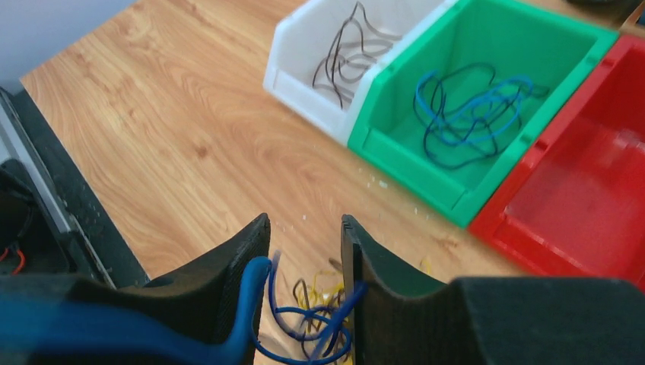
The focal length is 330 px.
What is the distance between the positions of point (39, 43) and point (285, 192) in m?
0.51

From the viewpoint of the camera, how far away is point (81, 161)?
385mm

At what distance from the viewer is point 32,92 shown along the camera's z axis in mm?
464

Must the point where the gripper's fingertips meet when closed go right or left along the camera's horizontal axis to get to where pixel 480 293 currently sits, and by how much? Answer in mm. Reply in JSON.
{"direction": "right", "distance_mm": 22}

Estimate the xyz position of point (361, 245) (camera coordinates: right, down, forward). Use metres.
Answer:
(0.013, 0.021, 0.103)

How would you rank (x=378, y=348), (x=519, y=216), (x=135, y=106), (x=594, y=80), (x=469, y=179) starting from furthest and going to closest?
(x=135, y=106), (x=469, y=179), (x=519, y=216), (x=594, y=80), (x=378, y=348)

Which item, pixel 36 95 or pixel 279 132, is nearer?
pixel 279 132

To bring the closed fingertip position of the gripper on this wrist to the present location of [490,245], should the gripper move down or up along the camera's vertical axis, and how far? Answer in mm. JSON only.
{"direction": "down", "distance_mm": 27}

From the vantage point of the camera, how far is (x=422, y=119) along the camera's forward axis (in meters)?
0.33

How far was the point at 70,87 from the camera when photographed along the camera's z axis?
1.492ft

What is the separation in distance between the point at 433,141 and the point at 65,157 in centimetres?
43.0

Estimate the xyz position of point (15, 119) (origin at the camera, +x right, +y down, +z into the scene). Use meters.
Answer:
(-0.423, -0.085, 0.451)

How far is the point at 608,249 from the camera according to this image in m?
0.25

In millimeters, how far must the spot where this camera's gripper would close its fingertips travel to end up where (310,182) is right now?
171

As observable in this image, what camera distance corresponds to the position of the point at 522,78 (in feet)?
1.03

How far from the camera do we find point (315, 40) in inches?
13.74

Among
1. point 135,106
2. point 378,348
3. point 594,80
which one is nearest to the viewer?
point 378,348

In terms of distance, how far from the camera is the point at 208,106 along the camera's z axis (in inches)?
15.40

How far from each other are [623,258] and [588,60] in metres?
0.15

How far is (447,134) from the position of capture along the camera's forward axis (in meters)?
0.31

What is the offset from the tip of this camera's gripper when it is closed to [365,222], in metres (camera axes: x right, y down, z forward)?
(0.047, 0.018, 0.142)

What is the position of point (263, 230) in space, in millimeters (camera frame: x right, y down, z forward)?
(-21, 19, 125)

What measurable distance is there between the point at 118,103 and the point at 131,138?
7.1 cm

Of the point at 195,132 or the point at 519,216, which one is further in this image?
the point at 195,132

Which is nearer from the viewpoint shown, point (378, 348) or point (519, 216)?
point (378, 348)

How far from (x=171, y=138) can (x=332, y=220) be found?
218mm

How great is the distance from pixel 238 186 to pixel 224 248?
0.771ft
